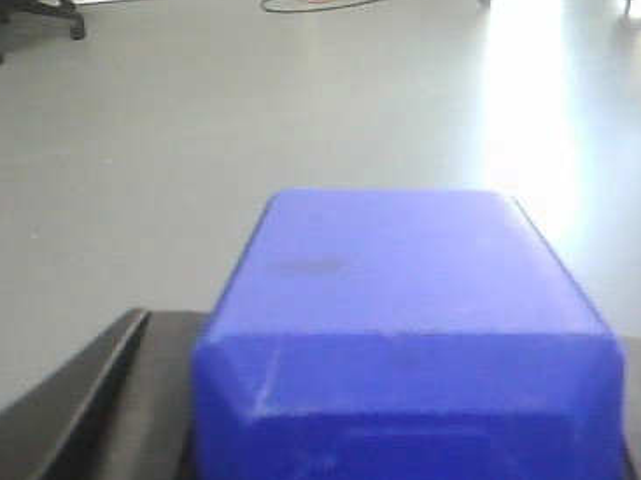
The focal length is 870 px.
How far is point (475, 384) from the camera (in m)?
0.082
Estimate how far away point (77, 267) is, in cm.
197.7
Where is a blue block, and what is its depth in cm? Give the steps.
Pixel: (412, 374)
Edges: (197, 424), (620, 424)
Apparent span = 620 - 197 = 423 px
Physical span ≈ 4.1 cm
Depth = focal length * physical span / apparent span = 870 * 4.1 / 423 = 8.4 cm
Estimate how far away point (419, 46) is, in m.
3.170
